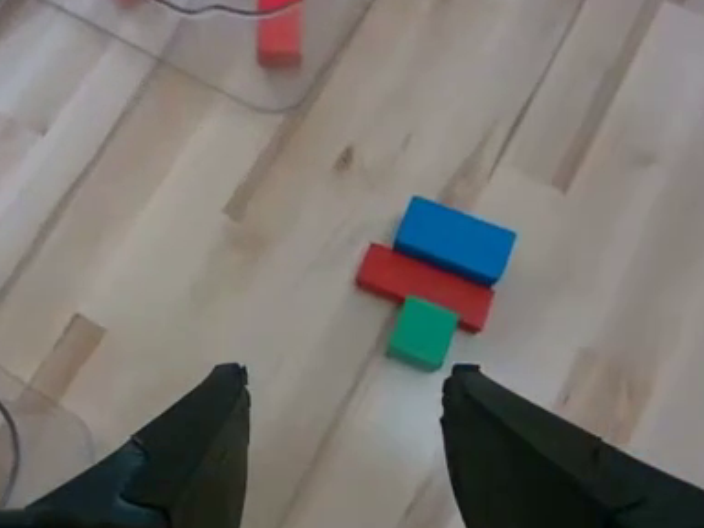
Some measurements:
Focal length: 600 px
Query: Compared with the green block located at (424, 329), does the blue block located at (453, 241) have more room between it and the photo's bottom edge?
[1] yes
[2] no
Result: [1]
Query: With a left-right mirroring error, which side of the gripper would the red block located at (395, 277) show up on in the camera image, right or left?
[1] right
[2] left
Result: [2]
